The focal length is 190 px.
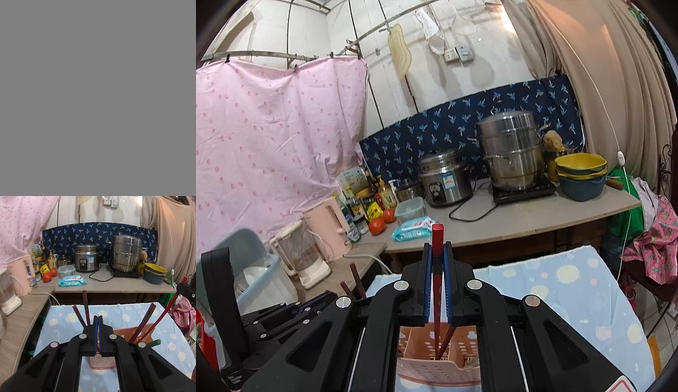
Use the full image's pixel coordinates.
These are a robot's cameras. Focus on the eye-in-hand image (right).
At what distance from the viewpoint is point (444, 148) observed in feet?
3.636

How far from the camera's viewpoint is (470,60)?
928 millimetres

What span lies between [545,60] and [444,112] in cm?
72.6

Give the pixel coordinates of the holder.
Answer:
[437,370]

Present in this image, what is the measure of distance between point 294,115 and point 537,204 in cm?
128.1

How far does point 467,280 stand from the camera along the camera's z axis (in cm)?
8.1

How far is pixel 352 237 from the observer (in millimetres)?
826

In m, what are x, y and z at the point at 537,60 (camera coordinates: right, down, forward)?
(0.597, -0.862, 0.761)

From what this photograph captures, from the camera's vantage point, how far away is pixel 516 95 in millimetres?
866

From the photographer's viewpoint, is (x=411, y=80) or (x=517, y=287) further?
(x=411, y=80)

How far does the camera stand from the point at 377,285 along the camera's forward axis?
528 mm

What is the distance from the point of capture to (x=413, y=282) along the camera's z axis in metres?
0.082

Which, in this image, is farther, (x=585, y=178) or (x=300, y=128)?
(x=300, y=128)

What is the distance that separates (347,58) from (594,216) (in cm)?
163.7

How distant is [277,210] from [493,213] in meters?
0.942

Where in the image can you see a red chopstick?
(437, 241)

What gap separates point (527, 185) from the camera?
0.727 m

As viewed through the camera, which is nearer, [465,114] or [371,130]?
[465,114]

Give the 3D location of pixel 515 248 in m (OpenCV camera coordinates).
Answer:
(0.298, 0.176, 0.666)
